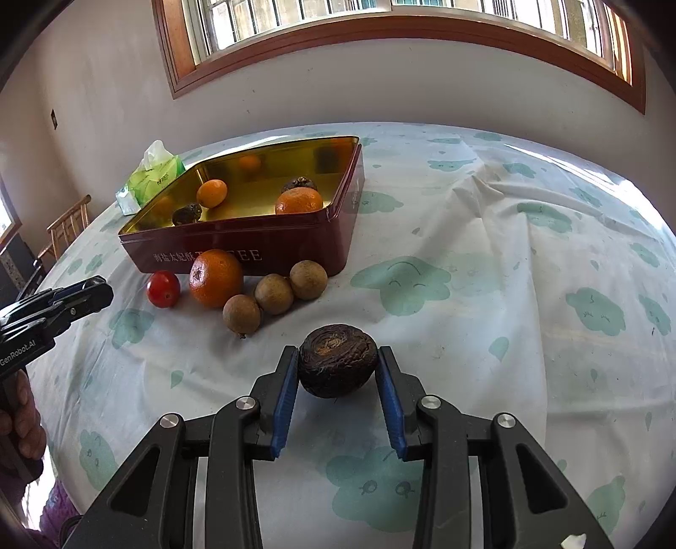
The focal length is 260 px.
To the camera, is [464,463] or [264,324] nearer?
[464,463]

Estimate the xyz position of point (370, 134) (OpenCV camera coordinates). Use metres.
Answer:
(0.061, -0.279, 0.415)

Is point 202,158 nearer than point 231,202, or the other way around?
point 231,202

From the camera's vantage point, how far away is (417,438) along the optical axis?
0.215ft

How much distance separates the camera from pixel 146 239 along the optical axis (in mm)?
183

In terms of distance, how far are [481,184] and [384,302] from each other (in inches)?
6.95

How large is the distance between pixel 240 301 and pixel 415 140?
395mm

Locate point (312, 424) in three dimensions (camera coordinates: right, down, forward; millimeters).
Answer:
(-12, 66, 112)

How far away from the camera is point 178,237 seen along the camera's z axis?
17.5 cm

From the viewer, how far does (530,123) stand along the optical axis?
0.408 meters

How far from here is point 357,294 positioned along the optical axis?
0.160 meters

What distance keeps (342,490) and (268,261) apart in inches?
5.82

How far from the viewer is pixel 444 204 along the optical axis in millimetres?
204

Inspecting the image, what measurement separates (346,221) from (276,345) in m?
0.097

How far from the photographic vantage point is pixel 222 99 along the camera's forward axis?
0.619 metres

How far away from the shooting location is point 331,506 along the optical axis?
83 millimetres

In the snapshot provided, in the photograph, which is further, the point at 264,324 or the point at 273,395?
the point at 264,324
